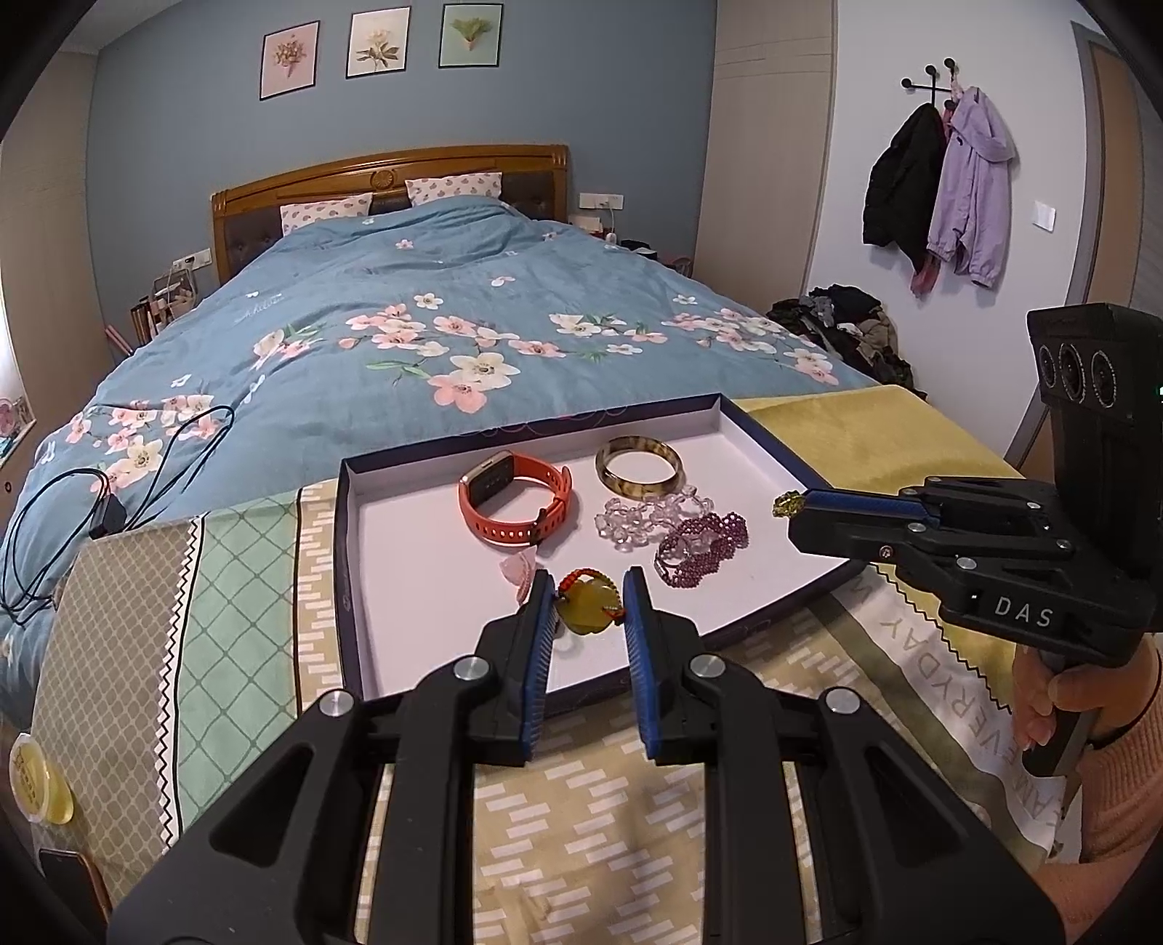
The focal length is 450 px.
For a two-finger grasp, how wide is the orange watch? A rough figure will do. Tell me briefly.
=> Edge to edge, the orange watch spans 7 centimetres.
Guess how far the white tray is from the lens. A rough figure will do. Tell me briefly.
=> Measured from the camera, the white tray is 23 centimetres away.
How far is the orange watch from me, looking through this camera? A rough figure will do. Tell me briefly.
=> The z-distance from the camera to the orange watch is 28 centimetres.
